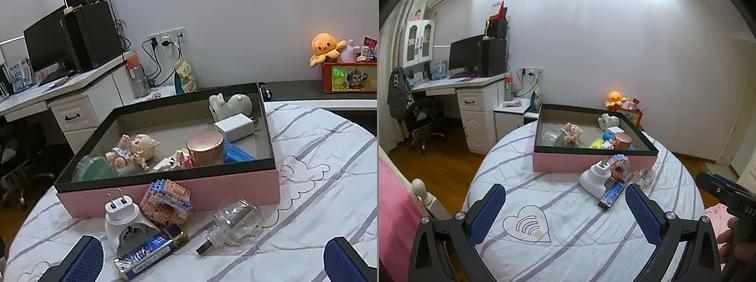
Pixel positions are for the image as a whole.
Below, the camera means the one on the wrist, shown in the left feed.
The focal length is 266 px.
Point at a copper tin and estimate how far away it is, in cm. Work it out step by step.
Pixel: (205, 146)
Edge pixels: (189, 150), (223, 146)
Apparent span = √((223 − 189)² + (150 − 146)²) = 34 px
Physical span ≈ 4.1 cm
Distance = focal length × physical span ÷ apparent span = 266 × 4.1 ÷ 34 = 32.1 cm
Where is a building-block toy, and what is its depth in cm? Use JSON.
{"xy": [168, 200], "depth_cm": 25.9}
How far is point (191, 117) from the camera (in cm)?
48.0
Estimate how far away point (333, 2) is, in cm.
107.0
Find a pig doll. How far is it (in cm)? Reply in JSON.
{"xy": [132, 150], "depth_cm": 38.0}
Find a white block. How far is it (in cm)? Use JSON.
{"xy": [235, 127], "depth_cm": 38.7}
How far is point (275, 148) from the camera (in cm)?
36.3
